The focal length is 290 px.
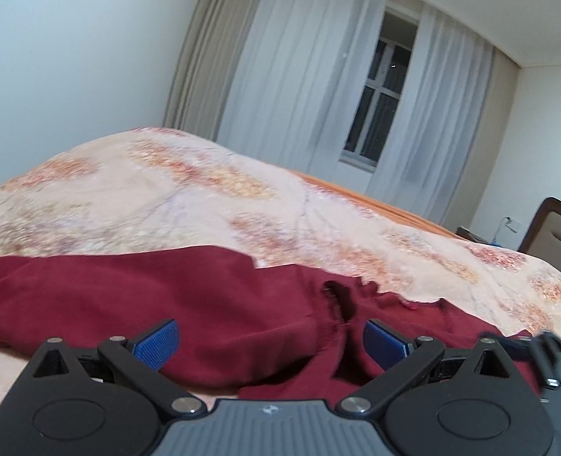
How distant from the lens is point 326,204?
61.0cm

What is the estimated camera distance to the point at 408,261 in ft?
1.66

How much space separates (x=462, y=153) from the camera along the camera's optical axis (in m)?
2.42

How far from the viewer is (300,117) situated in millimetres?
2468

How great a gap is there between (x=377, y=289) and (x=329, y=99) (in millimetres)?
2407

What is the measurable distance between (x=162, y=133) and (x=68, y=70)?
1156 mm

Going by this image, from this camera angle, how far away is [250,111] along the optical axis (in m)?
2.47

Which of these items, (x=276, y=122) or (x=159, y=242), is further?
(x=276, y=122)

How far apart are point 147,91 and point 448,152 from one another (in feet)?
9.12

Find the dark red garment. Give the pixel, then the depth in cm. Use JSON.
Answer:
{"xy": [206, 293], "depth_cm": 23.8}

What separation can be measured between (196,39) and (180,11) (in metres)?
0.37

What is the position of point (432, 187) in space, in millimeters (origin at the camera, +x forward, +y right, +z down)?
(2574, 1522, -431)

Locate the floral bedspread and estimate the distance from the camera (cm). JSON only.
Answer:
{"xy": [160, 199], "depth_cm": 39.2}

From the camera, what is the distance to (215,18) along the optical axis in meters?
2.10

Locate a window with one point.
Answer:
[377,102]

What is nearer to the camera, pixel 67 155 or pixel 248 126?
pixel 67 155

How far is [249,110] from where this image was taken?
2475 mm

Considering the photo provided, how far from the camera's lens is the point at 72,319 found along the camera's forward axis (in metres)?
0.16

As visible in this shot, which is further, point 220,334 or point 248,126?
point 248,126

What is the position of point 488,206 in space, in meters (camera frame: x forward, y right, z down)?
(2.337, 2.098, -0.260)
